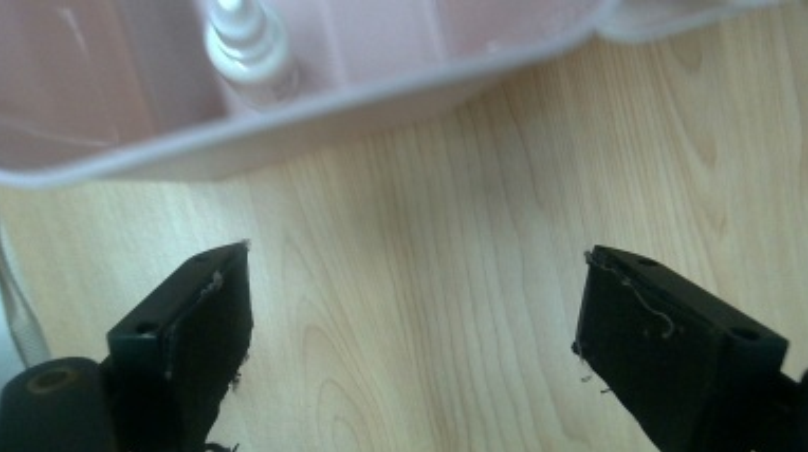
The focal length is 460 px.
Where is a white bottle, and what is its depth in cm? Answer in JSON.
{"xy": [246, 39], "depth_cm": 15.2}
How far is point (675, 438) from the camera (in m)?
0.07
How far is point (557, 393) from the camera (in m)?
0.25
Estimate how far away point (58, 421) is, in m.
0.05
